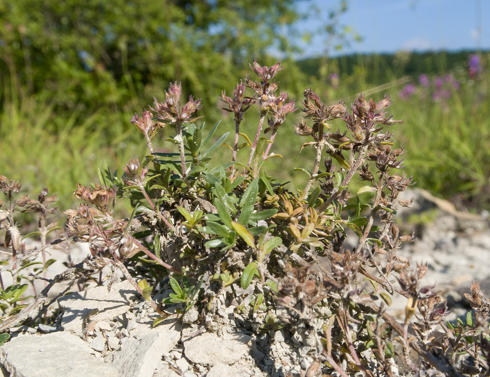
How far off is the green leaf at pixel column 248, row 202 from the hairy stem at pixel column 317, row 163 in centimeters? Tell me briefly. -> That's roughly 3.4 cm.
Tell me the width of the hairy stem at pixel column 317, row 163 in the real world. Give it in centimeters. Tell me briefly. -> Close to 0.2 cm.
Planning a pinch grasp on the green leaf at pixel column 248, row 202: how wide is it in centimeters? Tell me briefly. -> About 0.6 cm across.
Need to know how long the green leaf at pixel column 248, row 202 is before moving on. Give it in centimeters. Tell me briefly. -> Roughly 1.9 cm at its longest.
